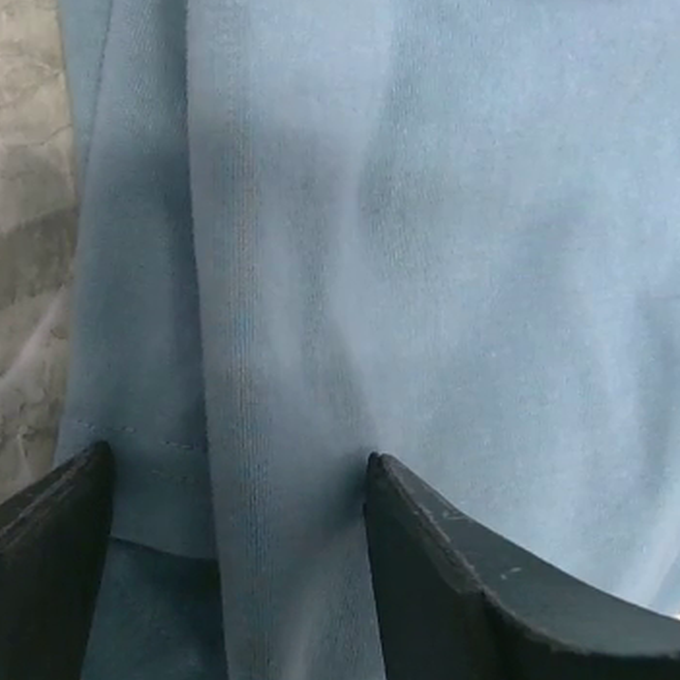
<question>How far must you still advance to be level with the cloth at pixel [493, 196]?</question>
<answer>around 0.055 metres</answer>
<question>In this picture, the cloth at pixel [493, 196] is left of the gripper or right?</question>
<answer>right</answer>
